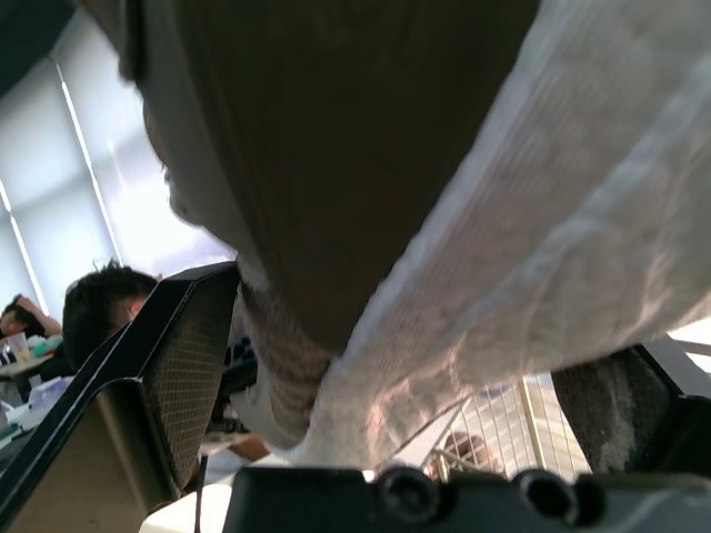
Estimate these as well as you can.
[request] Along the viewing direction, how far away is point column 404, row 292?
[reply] 0.060 m
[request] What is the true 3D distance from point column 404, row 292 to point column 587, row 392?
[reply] 0.043 m
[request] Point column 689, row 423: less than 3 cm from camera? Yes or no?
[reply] no
